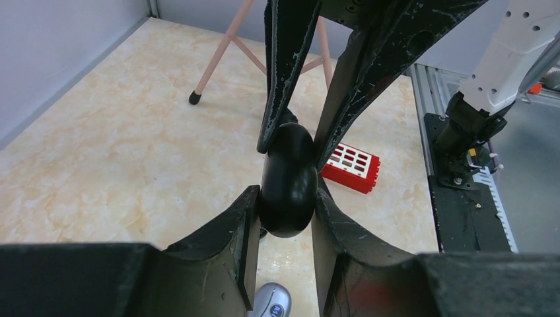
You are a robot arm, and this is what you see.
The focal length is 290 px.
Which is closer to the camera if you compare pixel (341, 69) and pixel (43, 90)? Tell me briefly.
Pixel (341, 69).

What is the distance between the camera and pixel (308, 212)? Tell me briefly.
About 12.0 cm from the camera.

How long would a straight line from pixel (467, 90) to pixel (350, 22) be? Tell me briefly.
About 41.0 cm, straight-line.

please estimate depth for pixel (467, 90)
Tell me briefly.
Depth: 45.7 cm.

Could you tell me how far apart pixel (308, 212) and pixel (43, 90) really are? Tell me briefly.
That's roughly 63.5 cm.

